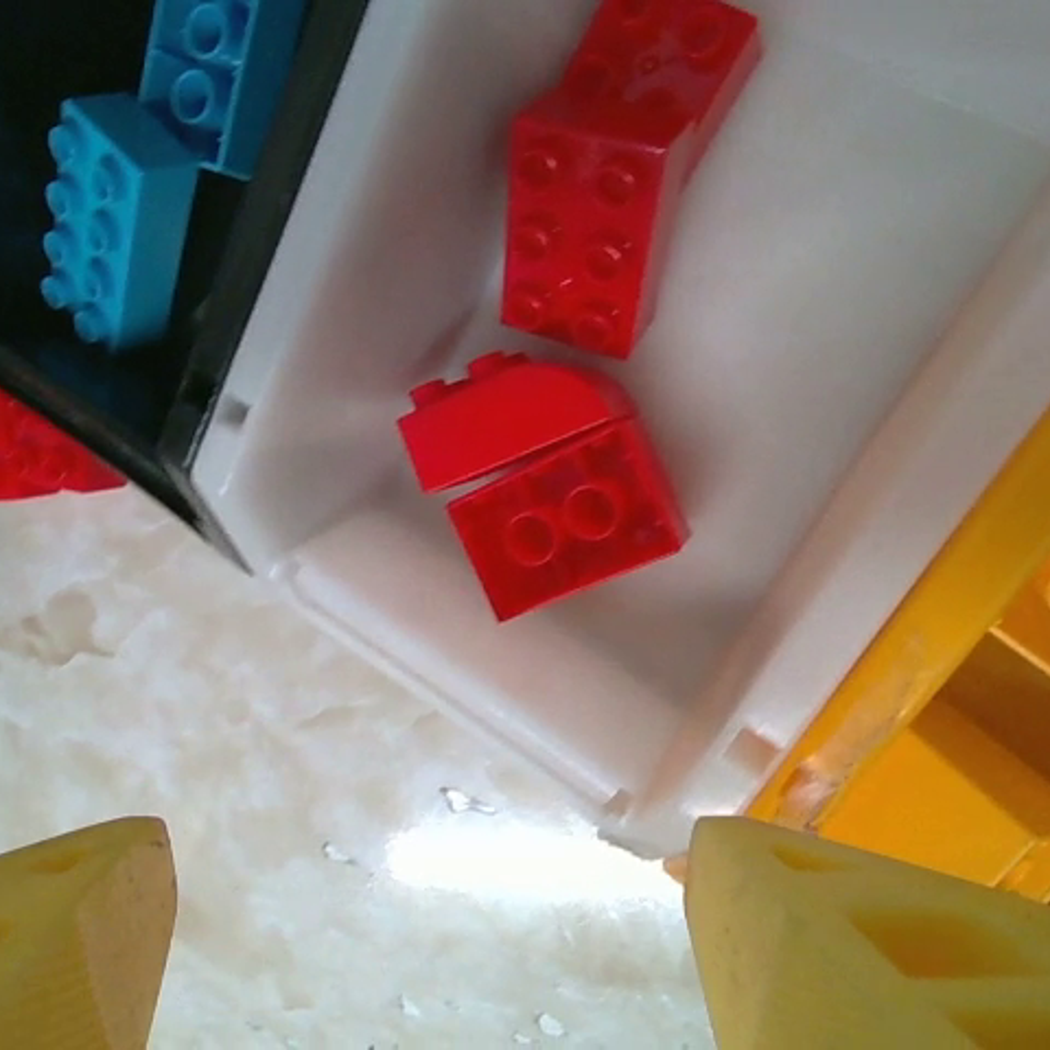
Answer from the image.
### how wide the blue brick at (121, 195) is? A rough figure will do.
Approx. 4 cm

### Work out how far the blue brick at (121, 195) is from the camera's viewpoint. A rough figure will do.
Approx. 22 cm

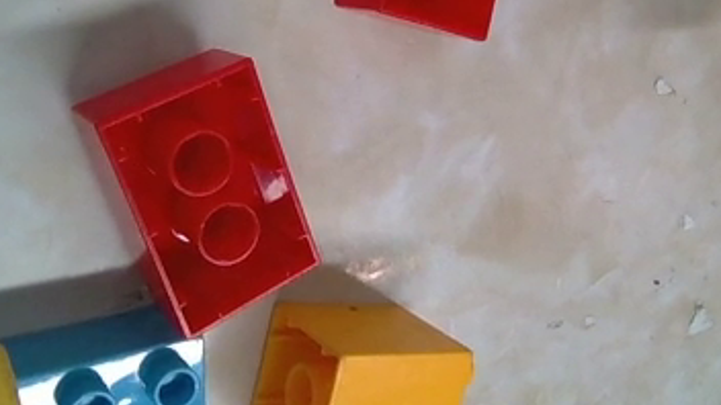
### how wide the red lego at (187, 136) is? A rough figure will do.
Approx. 3 cm

### Work out how far the orange lego at (359, 387) is from the camera's viewpoint. A rough figure will do.
Approx. 17 cm

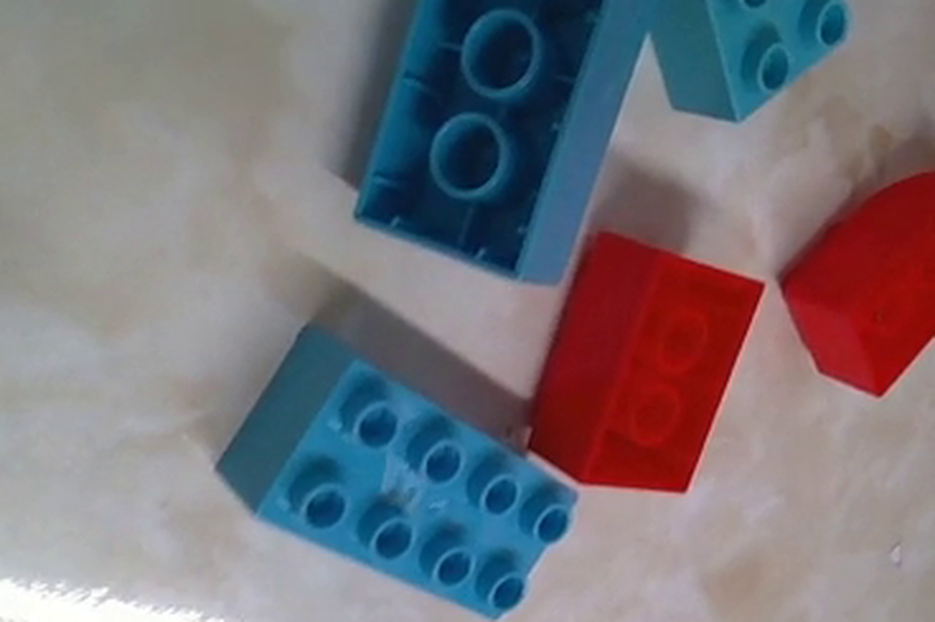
### how wide the eight-stud blue brick at (341, 458) is? A rough figure will do.
Approx. 3 cm

### Work out how far the red lego at (651, 328) is from the camera's viewpoint. A rough figure will do.
Approx. 20 cm

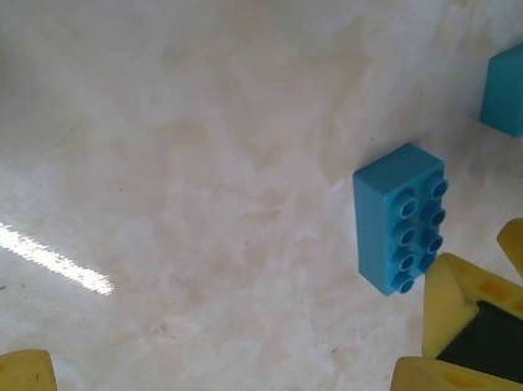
### how wide the small blue brick at (398, 191) is? A rough figure will do.
Approx. 4 cm

### Work out how far the small blue brick at (398, 191) is from the camera's viewpoint. A rough figure will do.
Approx. 19 cm

